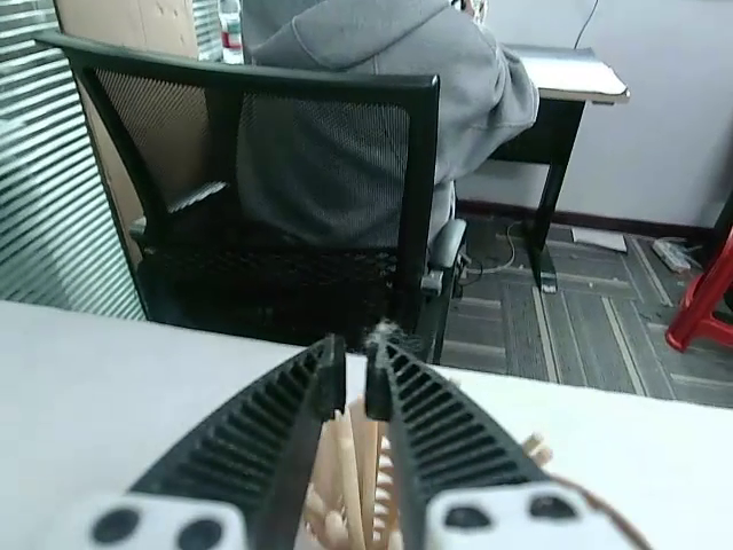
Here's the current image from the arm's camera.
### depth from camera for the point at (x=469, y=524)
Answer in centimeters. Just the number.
7.5

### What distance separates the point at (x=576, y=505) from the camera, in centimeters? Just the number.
7.5

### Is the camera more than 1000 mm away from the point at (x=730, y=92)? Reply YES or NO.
YES

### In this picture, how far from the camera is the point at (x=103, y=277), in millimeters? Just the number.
1055

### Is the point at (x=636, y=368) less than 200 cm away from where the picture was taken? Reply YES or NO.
YES

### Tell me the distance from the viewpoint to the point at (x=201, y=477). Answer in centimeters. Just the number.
8.4

